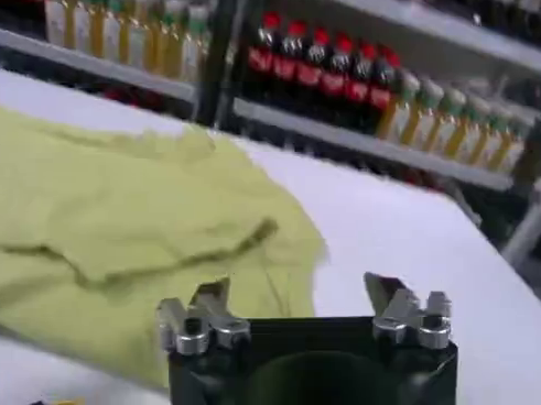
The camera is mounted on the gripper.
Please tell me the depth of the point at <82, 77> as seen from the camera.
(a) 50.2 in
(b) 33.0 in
(a)
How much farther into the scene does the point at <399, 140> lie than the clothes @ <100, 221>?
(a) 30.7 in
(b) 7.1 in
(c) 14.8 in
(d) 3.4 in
(a)
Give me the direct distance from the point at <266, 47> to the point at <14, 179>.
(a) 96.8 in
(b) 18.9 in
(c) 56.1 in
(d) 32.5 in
(d)
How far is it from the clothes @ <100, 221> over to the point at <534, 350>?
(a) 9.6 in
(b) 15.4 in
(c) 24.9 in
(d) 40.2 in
(b)
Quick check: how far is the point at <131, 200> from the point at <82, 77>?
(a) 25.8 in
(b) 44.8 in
(b)
